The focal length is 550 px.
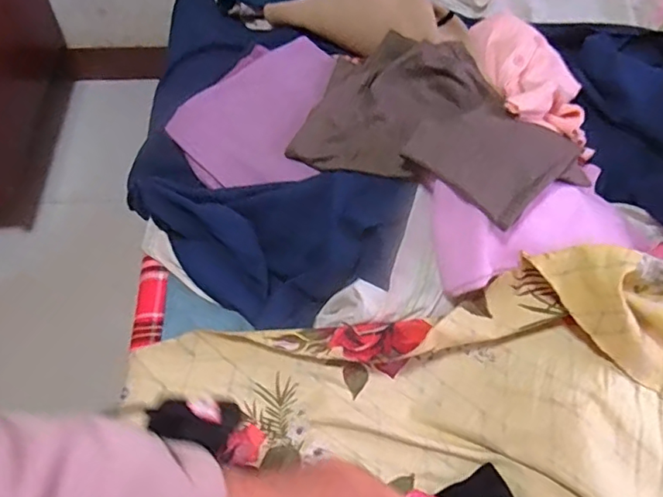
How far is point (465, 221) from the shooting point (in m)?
0.62

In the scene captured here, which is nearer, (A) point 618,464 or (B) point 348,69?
(A) point 618,464

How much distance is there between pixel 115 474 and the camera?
34.2cm

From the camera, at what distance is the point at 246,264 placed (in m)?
0.71

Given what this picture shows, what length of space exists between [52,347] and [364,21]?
4.351 feet

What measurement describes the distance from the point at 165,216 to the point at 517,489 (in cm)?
52.9

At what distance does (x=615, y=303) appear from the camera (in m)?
0.57

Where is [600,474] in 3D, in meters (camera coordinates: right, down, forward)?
(0.270, 0.227, 0.554)

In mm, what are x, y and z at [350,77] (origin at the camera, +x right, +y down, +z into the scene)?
(27, -241, 776)

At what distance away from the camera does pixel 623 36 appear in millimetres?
936

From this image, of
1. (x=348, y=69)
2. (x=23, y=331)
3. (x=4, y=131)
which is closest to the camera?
(x=348, y=69)

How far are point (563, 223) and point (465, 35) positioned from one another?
1.225 ft

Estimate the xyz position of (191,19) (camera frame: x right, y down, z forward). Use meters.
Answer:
(-0.259, -0.425, 1.021)

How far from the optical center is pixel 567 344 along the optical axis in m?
0.63

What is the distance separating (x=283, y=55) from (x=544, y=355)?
1.732ft

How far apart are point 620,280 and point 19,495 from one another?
54.8cm

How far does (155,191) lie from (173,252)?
0.08m

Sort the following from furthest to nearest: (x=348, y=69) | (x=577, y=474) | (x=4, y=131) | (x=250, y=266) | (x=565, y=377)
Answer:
(x=4, y=131) → (x=348, y=69) → (x=250, y=266) → (x=565, y=377) → (x=577, y=474)

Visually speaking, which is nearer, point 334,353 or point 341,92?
point 334,353

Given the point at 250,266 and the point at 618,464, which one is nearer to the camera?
the point at 618,464

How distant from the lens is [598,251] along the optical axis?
575 mm

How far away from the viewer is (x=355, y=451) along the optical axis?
2.009 feet

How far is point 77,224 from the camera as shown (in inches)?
60.62
